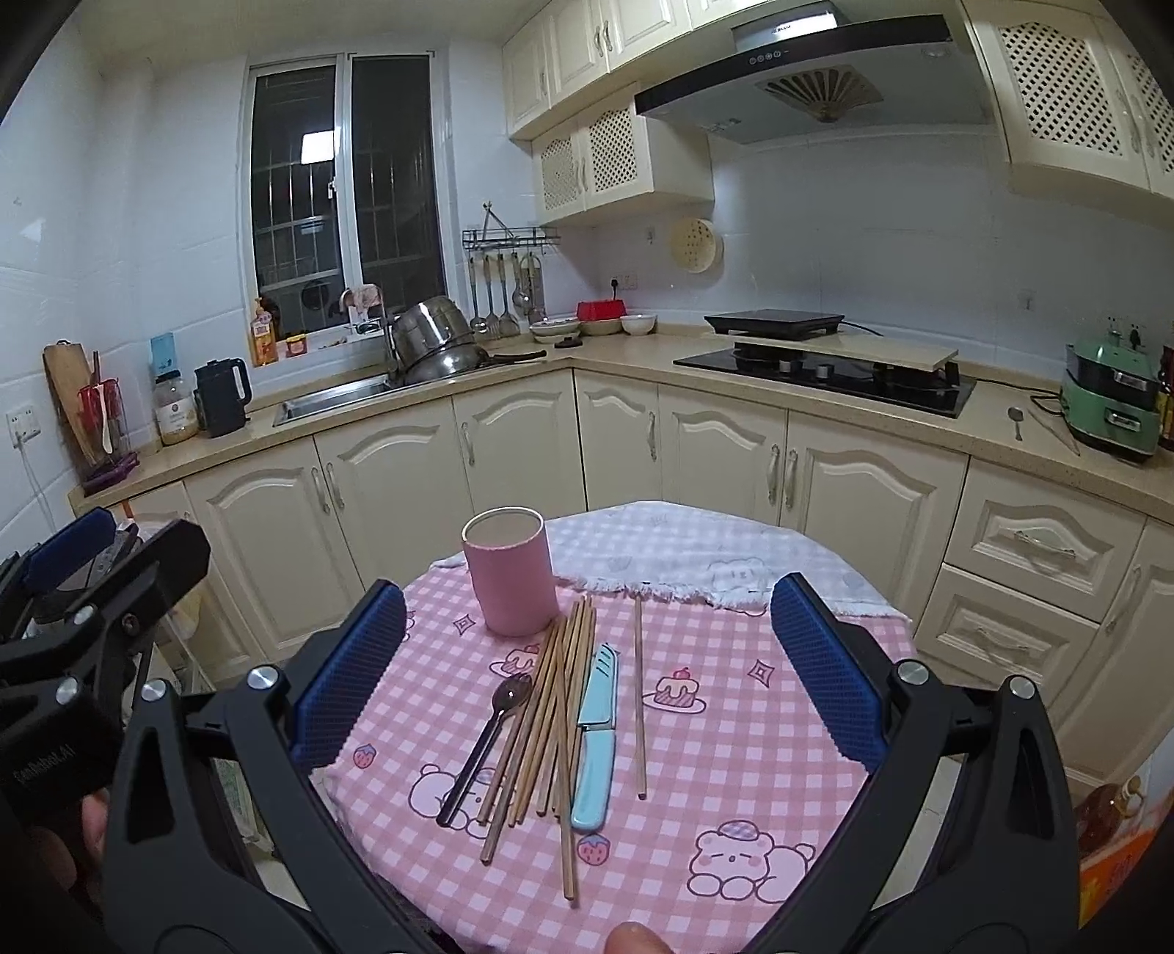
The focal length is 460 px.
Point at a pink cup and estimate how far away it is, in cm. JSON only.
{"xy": [508, 572], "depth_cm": 39.8}
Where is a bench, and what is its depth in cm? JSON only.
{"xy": [734, 734], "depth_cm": 29.0}
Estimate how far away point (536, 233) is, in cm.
188.3
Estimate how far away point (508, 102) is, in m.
1.564
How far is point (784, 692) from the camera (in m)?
0.318
